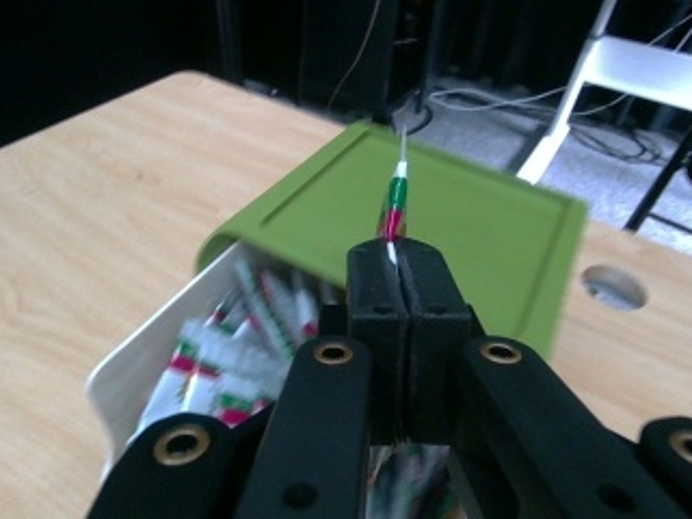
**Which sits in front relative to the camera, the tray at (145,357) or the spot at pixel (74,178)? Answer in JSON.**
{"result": "tray at (145,357)"}

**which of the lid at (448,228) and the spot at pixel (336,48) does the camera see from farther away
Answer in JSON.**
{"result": "spot at pixel (336,48)"}

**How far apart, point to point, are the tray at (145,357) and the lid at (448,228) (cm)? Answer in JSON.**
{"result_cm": 14.3}

